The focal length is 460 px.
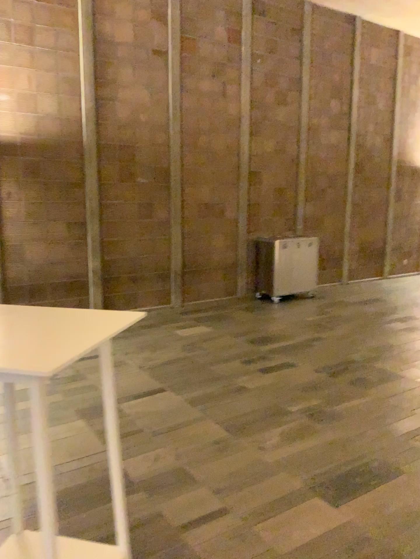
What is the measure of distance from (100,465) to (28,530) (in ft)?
3.16

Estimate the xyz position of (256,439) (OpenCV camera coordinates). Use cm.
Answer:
(30, 108, 309)

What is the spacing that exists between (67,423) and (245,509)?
146 cm

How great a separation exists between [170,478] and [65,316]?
1.50 m

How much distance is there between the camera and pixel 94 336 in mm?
1358

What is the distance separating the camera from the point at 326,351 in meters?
4.84

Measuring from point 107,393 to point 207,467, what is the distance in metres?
1.41

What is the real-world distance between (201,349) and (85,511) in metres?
2.69

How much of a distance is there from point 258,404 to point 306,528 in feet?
4.68

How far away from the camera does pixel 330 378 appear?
4.18m

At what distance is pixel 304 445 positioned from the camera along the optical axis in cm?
301

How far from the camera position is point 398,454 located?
2920 millimetres

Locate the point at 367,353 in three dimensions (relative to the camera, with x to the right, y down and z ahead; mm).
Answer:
(1611, 782, 4766)

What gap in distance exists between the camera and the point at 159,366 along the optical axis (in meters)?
4.43

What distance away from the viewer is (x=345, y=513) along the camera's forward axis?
235 cm

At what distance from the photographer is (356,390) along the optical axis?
391 cm

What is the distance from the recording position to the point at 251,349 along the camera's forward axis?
4949mm

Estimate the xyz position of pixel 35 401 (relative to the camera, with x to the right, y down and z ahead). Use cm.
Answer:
(-44, 31, 117)
